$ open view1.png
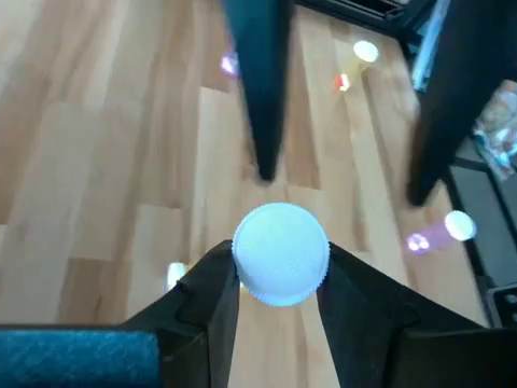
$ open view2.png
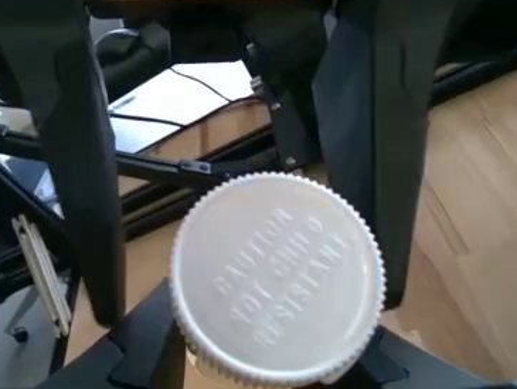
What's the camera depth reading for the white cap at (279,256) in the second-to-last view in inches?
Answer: approximately 3.6 inches
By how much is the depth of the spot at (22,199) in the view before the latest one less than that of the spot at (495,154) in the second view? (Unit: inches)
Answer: 6.5 inches
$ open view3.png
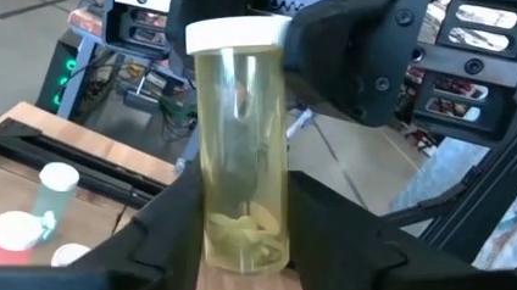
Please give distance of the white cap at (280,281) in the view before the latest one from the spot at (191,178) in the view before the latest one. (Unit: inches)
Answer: approximately 17.8 inches
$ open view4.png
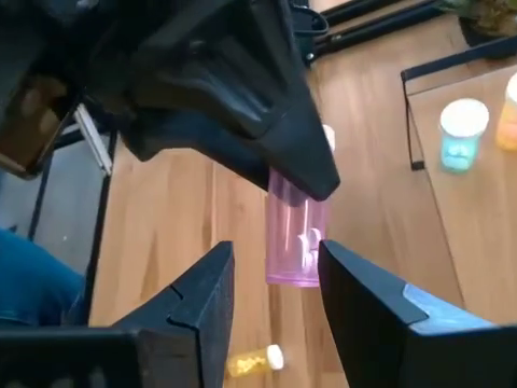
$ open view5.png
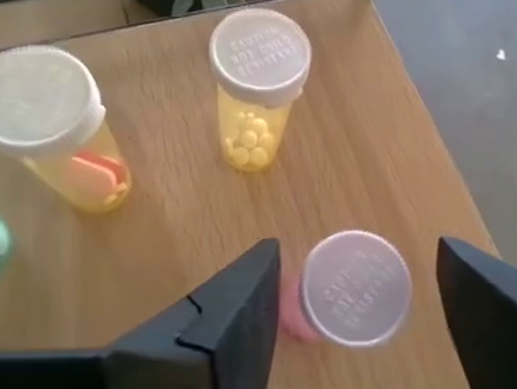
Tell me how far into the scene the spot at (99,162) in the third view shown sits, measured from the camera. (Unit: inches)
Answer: approximately 25.8 inches
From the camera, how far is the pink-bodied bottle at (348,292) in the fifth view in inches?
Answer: approximately 3.9 inches
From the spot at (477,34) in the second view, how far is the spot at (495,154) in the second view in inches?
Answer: approximately 13.5 inches
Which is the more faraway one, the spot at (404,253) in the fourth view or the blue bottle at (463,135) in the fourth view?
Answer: the spot at (404,253) in the fourth view
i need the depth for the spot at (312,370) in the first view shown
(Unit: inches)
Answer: approximately 11.2 inches
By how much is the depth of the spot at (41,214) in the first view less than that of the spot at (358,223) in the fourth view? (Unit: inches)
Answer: 7.2 inches
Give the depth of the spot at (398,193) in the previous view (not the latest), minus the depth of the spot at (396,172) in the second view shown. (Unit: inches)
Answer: 13.2 inches
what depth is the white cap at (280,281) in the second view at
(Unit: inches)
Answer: approximately 2.4 inches
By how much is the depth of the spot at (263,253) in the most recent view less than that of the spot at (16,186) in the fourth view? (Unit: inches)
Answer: 84.3 inches
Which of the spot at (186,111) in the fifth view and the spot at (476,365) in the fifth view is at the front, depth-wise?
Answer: the spot at (476,365) in the fifth view
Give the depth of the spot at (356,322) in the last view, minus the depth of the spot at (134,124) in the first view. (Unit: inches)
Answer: -8.6 inches
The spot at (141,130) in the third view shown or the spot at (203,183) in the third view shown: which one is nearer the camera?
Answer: the spot at (203,183) in the third view shown
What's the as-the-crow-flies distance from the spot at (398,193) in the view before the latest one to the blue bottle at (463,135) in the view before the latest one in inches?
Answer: approximately 8.5 inches
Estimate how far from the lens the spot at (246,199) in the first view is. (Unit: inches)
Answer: approximately 12.9 inches
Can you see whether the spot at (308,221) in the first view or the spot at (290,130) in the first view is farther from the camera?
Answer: the spot at (290,130) in the first view
